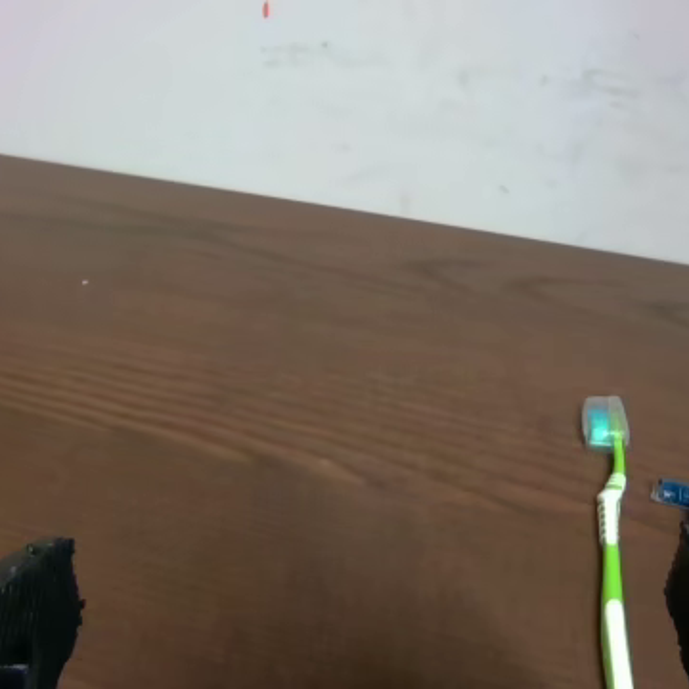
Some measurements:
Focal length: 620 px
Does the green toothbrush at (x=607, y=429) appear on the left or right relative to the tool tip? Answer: right
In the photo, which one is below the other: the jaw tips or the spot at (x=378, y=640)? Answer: the spot at (x=378, y=640)
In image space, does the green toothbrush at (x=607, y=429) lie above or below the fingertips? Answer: above
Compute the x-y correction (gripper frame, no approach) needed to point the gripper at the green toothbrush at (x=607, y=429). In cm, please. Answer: 14.0 to the right, 12.7 down
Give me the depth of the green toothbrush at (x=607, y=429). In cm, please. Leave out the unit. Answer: 35.5
